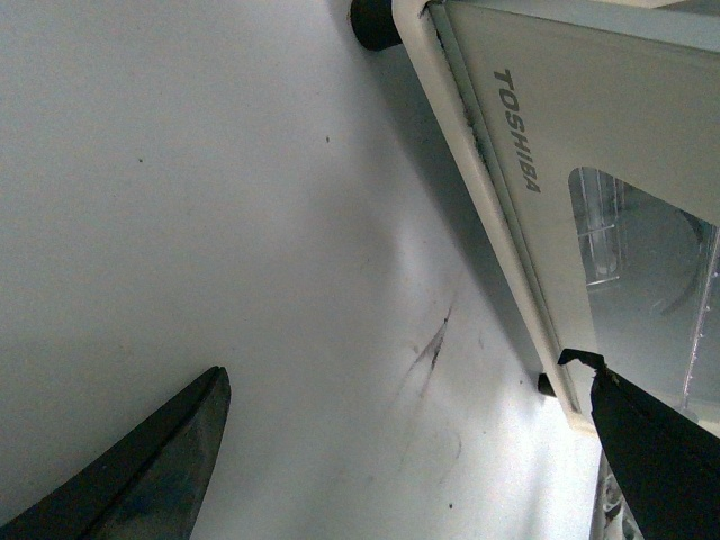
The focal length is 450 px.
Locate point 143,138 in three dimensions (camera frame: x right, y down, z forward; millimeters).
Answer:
(-40, -26, 83)

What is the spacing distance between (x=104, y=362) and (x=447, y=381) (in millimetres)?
152

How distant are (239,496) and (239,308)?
1.78 inches

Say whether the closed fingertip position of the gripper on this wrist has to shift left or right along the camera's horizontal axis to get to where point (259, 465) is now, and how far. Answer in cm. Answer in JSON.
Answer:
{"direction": "left", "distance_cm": 3.4}

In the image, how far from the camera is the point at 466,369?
0.221m

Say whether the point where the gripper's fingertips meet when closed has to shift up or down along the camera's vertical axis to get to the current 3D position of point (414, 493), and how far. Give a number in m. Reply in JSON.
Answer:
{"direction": "down", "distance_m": 0.068}

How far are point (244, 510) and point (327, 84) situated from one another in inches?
4.40

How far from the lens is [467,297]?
214mm

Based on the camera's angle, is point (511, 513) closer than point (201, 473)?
No

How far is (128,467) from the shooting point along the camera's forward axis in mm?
68

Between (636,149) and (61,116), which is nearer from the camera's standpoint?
(61,116)

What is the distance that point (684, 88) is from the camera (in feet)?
0.278

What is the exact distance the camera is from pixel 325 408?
131 mm

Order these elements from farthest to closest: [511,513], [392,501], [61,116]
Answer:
[511,513] > [392,501] > [61,116]

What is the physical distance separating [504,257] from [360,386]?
0.073 meters

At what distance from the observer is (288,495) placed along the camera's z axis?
0.394 ft

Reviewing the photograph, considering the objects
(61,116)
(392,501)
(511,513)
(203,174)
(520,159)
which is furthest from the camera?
(511,513)

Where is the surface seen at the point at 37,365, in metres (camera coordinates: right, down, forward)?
(-0.052, 0.014, 0.072)

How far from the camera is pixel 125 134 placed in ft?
0.262

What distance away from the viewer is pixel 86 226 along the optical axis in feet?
0.249

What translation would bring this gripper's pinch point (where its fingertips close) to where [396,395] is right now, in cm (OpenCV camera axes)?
(0.5, 2.2, 6.4)

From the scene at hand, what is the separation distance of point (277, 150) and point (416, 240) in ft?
0.245

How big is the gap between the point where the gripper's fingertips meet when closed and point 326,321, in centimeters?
3.4

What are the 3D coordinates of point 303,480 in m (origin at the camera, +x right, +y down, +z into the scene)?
(-0.016, 0.057, 0.125)

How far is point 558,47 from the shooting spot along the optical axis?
9.1cm

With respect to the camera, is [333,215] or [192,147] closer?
[192,147]
